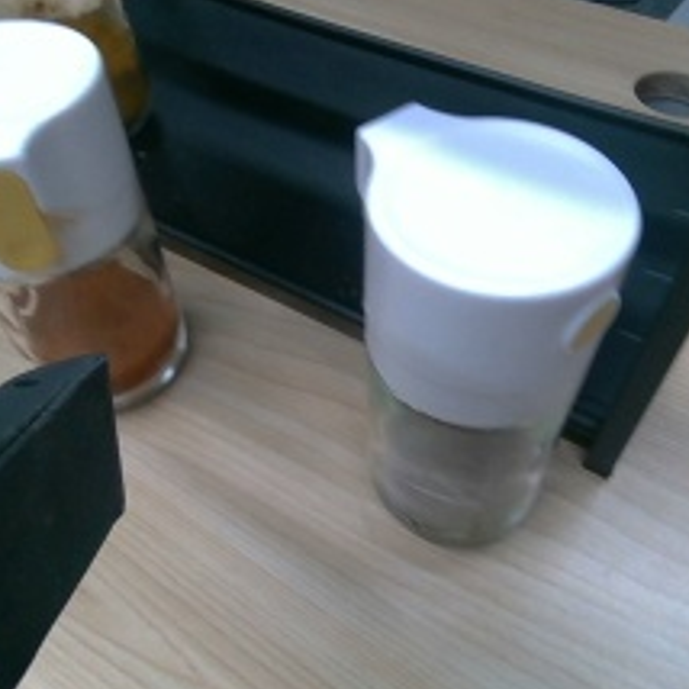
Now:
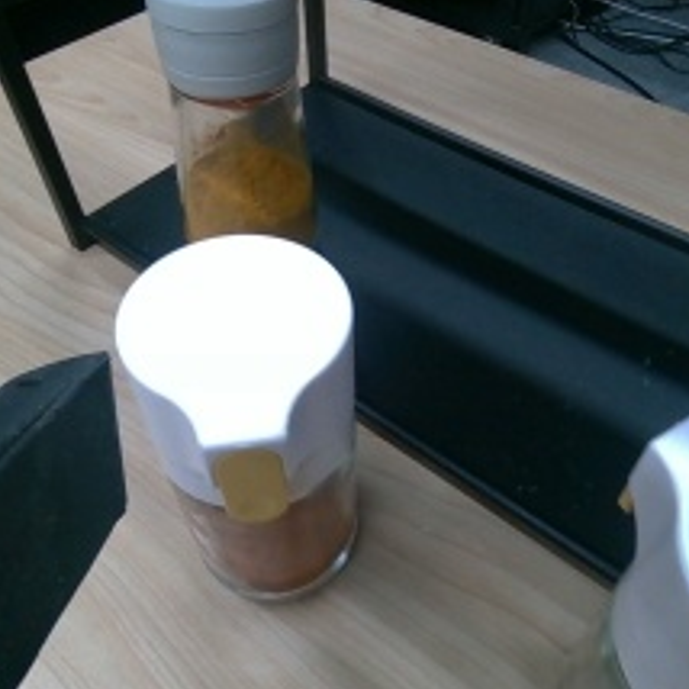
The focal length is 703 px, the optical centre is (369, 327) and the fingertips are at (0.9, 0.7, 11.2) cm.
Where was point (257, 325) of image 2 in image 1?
[7, 82]
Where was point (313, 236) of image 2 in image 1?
[146, 101]
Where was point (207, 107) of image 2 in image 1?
out of view
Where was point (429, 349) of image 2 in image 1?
[261, 192]
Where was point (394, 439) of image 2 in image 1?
[227, 268]
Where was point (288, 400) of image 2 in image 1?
[26, 130]
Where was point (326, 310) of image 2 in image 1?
[70, 69]
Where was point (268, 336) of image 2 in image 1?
[16, 88]
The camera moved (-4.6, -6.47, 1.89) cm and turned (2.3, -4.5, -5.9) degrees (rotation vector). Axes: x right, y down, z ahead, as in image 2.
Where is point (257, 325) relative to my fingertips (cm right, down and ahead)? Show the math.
Match in image 1: (7, 82)
Lens distortion: small
Without the rotation = (7, 82) rotated by (-2.3, 4.5, 5.9) degrees = (102, 90)
Parallax in y = 90 − 325 = -235 px
Pixels from centre = 90 − 327 = -237 px
Depth = (focal length × move down − pixels from centre × move ahead) / parallax = (703 × (-6.47) − (-237) × 1.89) / (-235) = (-4548.41 − (-447.93)) / (-235) = -4100.48 / (-235) = 17.4 cm
Right of the camera = (x − centre x) × depth / focal length = (257 − 369) × 17.4 / 703 = -2.8 cm
Down from the camera = (y − centre y) × depth / focal length = (325 − 327) × 17.4 / 703 = 0.0 cm
From the fingertips = (right, down, depth) − fingertips = (-2.8, 0.0, 17.4) − (0.9, 0.7, 11.2) = (-3.7, -0.7, 6.2) cm
Would the fingertips close on that exact spot? no
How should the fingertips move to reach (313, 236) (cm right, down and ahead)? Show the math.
Match in image 1: (146, 101)
Lens distortion: small
Without the rotation = (146, 101) rotated by (-2.3, 4.5, 5.9) degrees = (230, 118)
Parallax in y = 118 − 236 = -118 px
Pixels from centre = 118 − 327 = -209 px
Depth = (focal length × move down − pixels from centre × move ahead) / parallax = (703 × (-6.47) − (-209) × 1.89) / (-118) = (-4548.41 − (-395.01)) / (-118) = -4153.4 / (-118) = 35.2 cm
Right of the camera = (x − centre x) × depth / focal length = (313 − 369) × 35.2 / 703 = -2.8 cm
Down from the camera = (y − centre y) × depth / focal length = (236 − 327) × 35.2 / 703 = -4.6 cm
From the fingertips = (right, down, depth) − fingertips = (-2.8, -4.6, 35.2) − (0.9, 0.7, 11.2) = (-3.7, -5.3, 24.0) cm
Would the fingertips close on that exact spot? no
